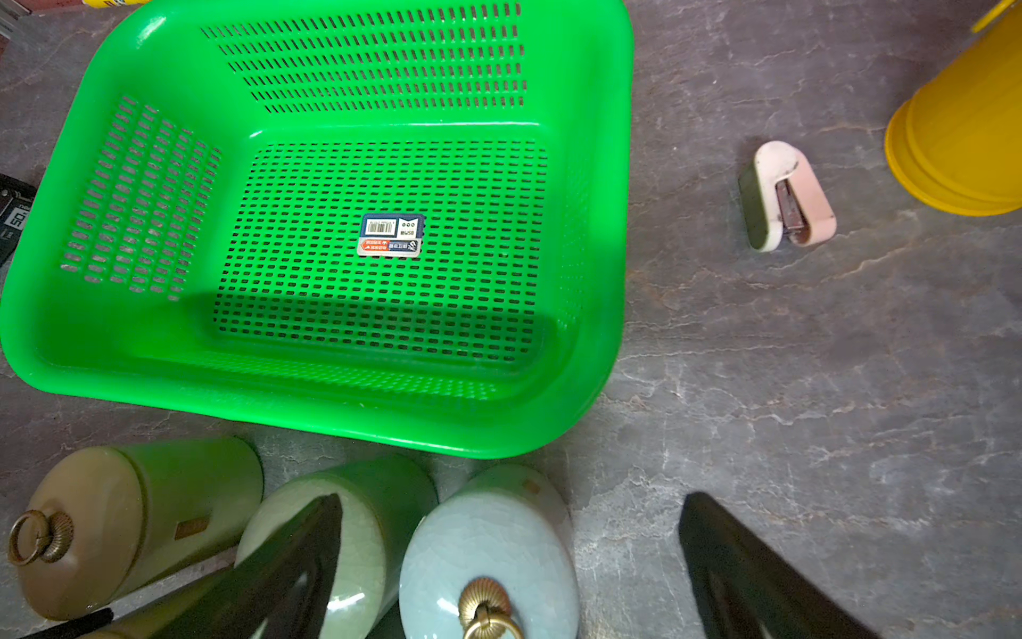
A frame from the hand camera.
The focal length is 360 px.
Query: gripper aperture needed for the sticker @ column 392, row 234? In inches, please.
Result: Around 1.3 in.
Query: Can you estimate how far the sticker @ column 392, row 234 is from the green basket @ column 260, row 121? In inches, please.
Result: Around 6.9 in.
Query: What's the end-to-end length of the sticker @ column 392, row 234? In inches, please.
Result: Around 2.2 in.
